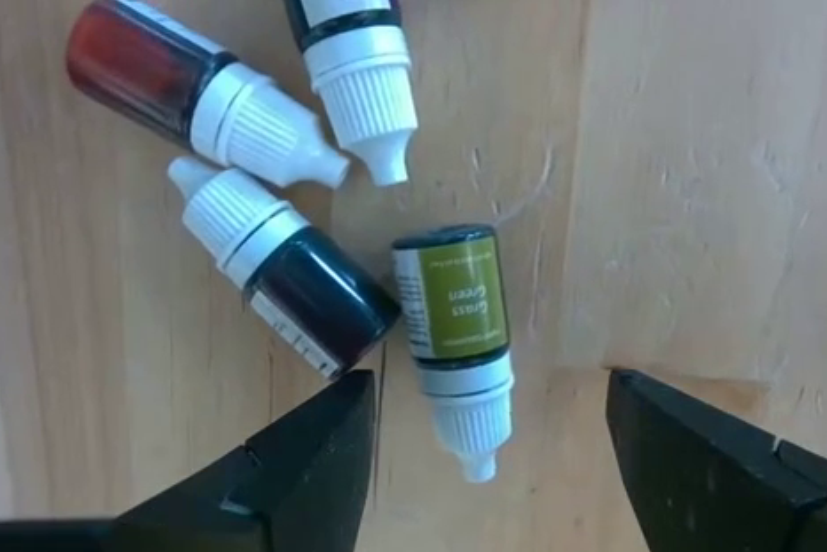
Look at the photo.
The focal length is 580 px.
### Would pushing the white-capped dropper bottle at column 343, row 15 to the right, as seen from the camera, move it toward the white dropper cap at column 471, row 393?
yes

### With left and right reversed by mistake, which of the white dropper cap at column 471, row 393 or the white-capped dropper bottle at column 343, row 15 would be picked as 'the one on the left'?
the white dropper cap

